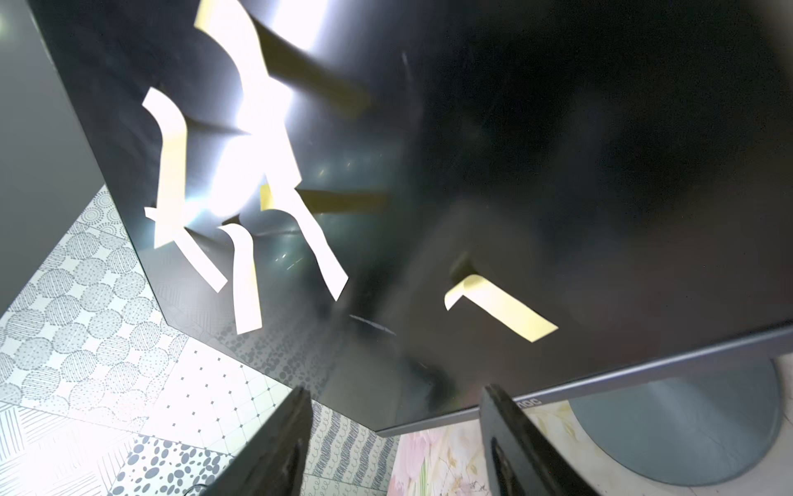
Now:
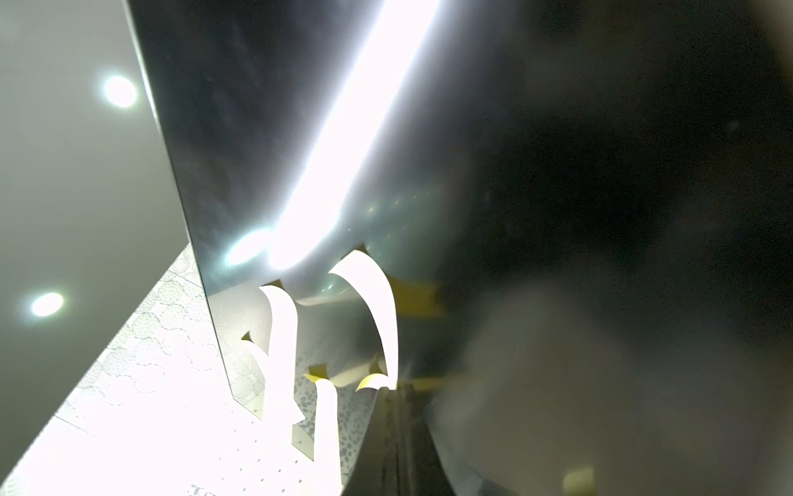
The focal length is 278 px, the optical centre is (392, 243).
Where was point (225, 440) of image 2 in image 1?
[172, 389]
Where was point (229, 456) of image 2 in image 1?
[179, 403]
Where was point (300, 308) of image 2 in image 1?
[190, 120]
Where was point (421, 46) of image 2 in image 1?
out of view
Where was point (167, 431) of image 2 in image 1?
[102, 388]
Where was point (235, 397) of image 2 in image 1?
[168, 320]
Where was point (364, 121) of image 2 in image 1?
out of view
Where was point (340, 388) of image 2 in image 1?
[255, 235]
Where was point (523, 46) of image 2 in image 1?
out of view
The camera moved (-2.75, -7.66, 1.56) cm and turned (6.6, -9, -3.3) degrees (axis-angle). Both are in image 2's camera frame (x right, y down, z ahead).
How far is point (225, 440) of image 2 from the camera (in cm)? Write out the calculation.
Match in image 1: (172, 389)
Lens distortion: small, but non-square pixels can throw off triangulation
Estimated depth ≈ 68.9 cm
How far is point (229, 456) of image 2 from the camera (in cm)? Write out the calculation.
Match in image 1: (179, 403)
Lens distortion: small, but non-square pixels can throw off triangulation
Estimated depth ≈ 68.1 cm
